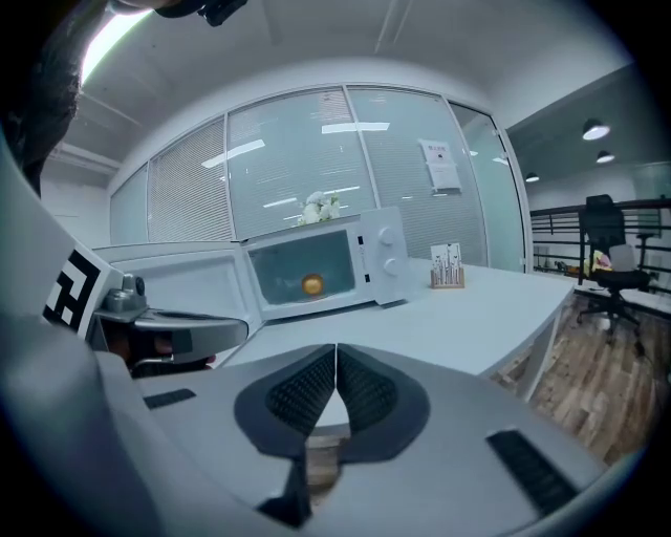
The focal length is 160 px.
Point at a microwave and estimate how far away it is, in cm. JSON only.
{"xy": [373, 265], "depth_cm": 39.7}
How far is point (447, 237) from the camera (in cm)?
113.7
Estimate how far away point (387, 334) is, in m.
0.285
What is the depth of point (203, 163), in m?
0.977
